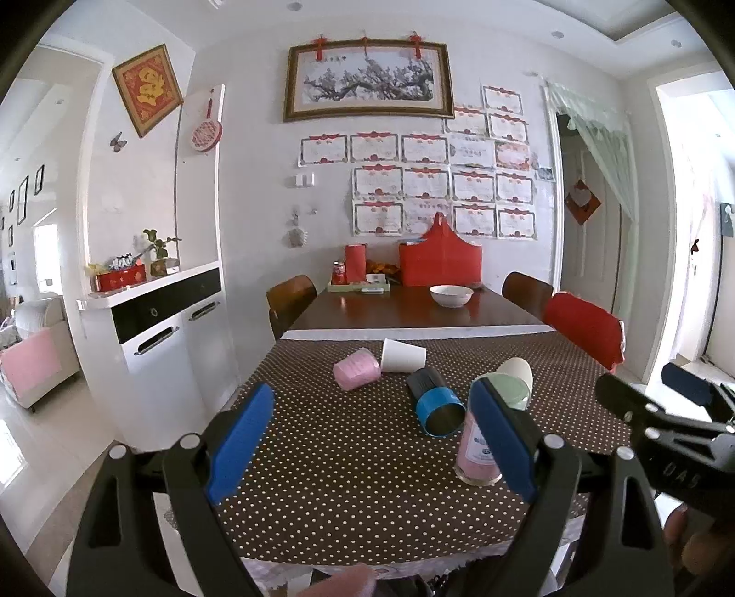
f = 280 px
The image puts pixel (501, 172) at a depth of 141 centimetres.
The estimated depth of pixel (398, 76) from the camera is 125 centimetres.
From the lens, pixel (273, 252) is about 158 centimetres away.
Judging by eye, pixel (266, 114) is 133 centimetres from the camera.
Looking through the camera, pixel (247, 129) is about 136 centimetres away.
